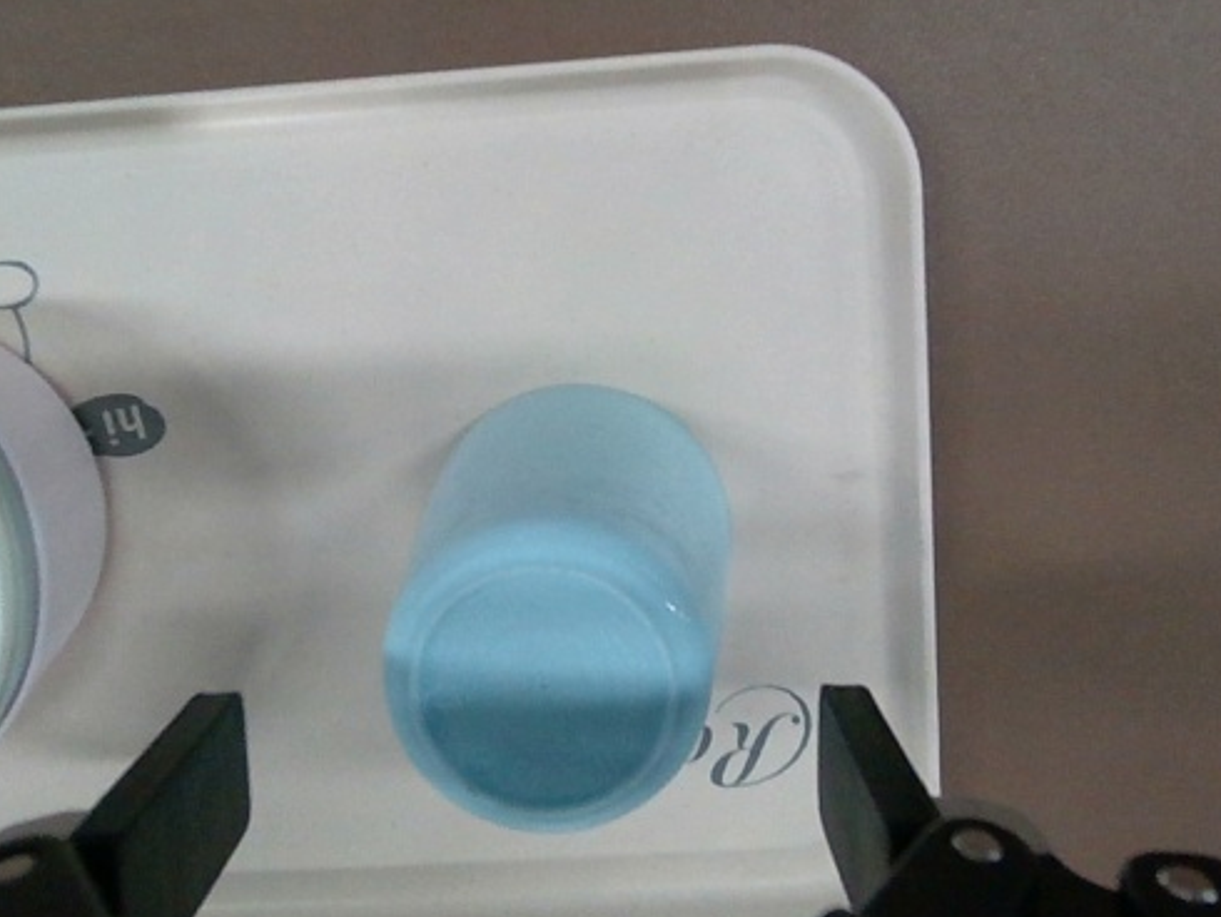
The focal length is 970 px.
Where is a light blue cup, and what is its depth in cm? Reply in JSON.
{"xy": [554, 629], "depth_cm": 15.5}
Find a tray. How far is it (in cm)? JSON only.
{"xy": [277, 287], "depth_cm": 23.7}
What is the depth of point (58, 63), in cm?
23.4
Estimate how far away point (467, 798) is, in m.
0.162
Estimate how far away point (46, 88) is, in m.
0.234
